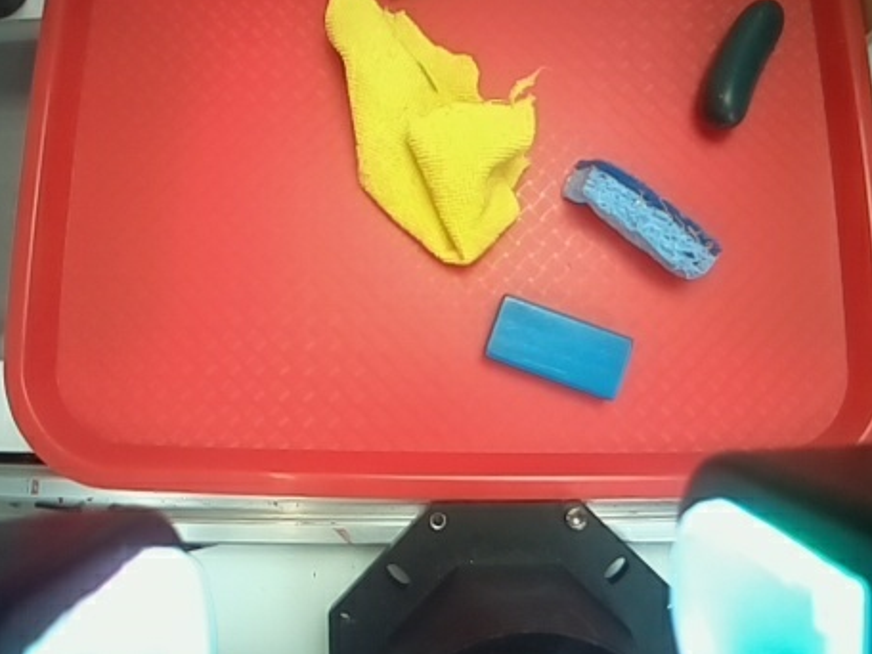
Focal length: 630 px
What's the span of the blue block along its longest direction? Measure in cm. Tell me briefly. 6.0cm or so.
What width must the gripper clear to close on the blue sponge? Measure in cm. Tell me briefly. My estimate is 2.3cm.
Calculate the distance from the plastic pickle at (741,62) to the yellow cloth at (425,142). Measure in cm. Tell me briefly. 15.7cm or so.
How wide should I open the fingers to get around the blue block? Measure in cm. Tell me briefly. That'd be about 2.9cm.
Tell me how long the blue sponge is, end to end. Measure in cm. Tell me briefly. Roughly 7.3cm.
